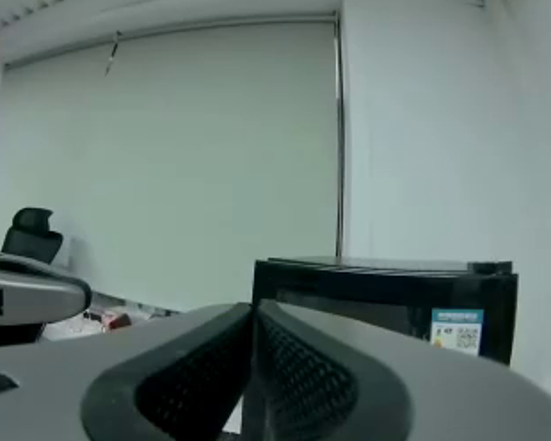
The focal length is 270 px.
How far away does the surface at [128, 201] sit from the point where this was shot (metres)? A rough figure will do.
1.52

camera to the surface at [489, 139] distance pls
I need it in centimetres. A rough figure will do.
113

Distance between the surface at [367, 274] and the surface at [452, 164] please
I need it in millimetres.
1116

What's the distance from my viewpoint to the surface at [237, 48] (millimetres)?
1528

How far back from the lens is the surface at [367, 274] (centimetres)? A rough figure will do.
37

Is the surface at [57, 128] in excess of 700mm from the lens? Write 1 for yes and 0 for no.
1

